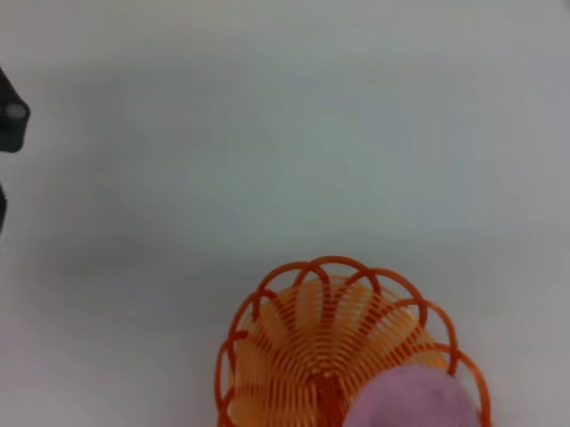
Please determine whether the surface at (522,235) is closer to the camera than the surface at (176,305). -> No.
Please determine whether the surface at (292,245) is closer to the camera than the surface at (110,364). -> No.
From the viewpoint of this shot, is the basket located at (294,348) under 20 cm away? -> No.
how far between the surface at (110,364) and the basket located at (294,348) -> 9.4 cm.
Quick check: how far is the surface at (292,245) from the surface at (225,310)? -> 5.7 cm.
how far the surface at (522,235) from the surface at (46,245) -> 28.5 cm.
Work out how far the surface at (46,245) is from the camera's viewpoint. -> 30.6 cm.
